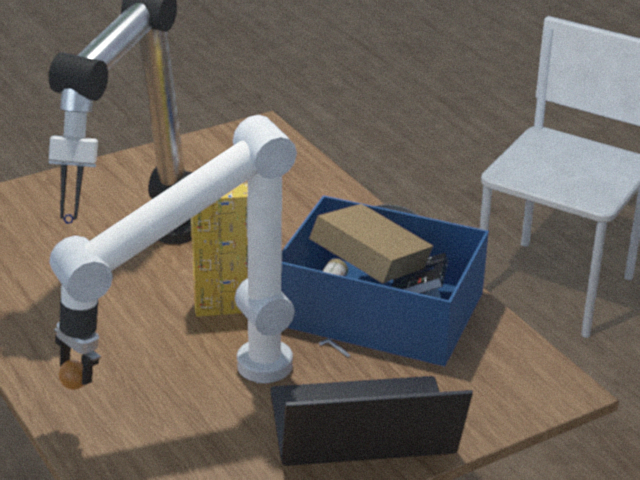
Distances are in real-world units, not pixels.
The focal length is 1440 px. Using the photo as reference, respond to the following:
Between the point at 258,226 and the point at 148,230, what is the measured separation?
0.801 ft

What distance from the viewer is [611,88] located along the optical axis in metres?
4.551

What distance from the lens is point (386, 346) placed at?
3137 millimetres

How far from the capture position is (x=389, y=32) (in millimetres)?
6449

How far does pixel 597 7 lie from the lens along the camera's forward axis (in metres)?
6.717

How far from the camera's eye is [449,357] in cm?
313.0

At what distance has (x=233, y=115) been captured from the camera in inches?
227.10

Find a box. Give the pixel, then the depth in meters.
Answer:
[371,242], 3.115 meters

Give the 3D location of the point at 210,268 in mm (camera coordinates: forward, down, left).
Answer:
(3178, 63, 241)

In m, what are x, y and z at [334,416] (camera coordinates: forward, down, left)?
(2.705, 0.331, -0.027)

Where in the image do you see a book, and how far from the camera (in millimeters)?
[424,276], 3181 millimeters

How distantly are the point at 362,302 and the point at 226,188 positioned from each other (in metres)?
0.490

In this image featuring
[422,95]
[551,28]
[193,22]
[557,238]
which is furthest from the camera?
[193,22]

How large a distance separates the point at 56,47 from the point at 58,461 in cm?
371.2

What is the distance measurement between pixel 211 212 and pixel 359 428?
62.6cm

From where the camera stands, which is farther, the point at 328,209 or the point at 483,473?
the point at 483,473

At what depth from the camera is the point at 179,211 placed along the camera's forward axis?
8.984 ft

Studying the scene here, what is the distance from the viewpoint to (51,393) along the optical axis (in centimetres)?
300.8

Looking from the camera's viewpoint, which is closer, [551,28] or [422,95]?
[551,28]
